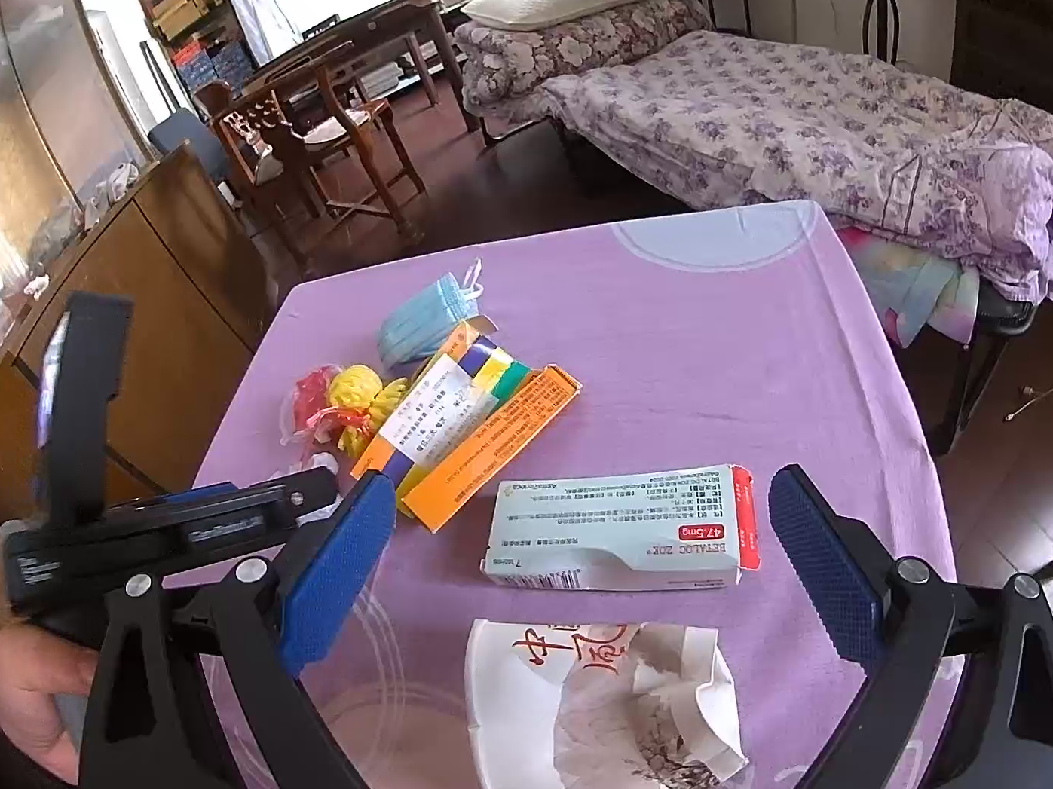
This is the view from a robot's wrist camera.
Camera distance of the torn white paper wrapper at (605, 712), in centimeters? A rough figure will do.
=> Approximately 12 cm
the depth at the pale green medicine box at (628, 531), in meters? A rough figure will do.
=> Approximately 0.17 m
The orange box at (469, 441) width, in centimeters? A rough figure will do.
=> Approximately 2 cm
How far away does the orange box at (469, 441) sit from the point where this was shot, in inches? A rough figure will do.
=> Approximately 8 in
